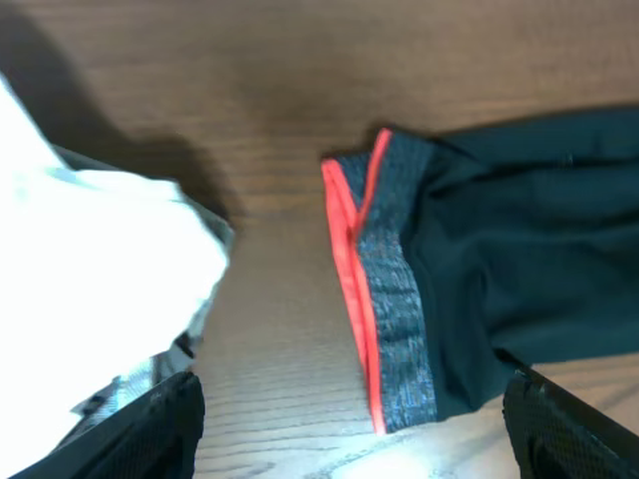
1. how much further forward from the jaw tips to the white garment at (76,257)
Roughly is fine.
about 0.12 m
2. Right or left: which way to slide the gripper toward the white garment?
left
3. How far past the fingertips, in the pointing direction, is the cloth at (561,237)? Roughly is fine.
about 0.24 m
4. Does the cloth at (561,237) lie left or right of the jaws?
right
